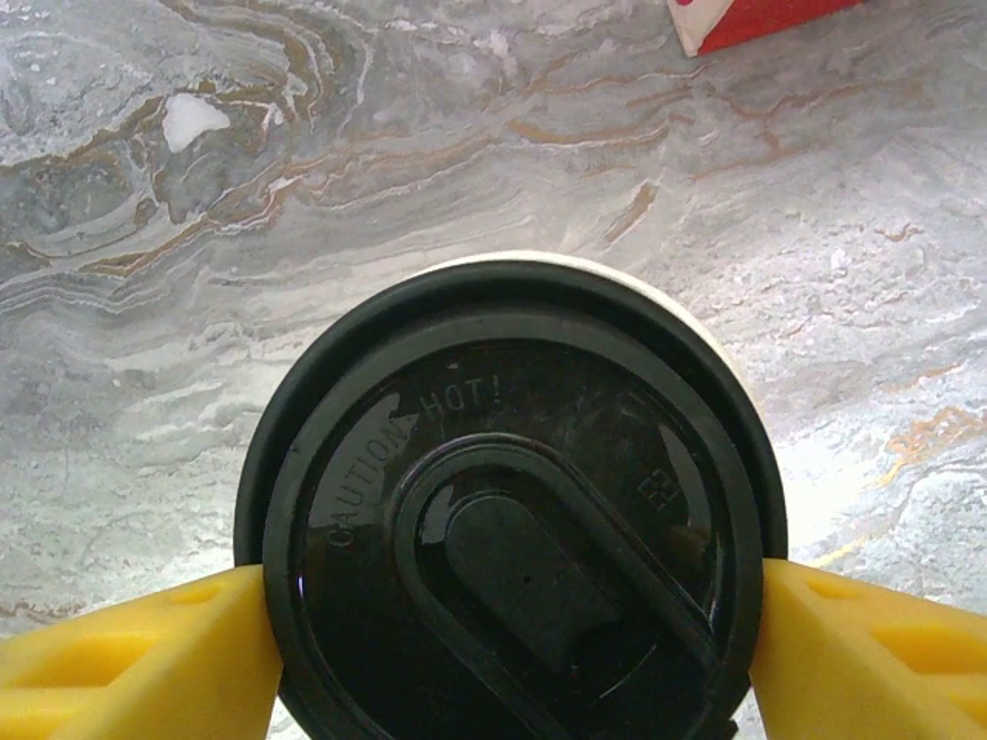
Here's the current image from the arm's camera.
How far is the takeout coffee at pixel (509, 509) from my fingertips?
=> Around 16 millimeters
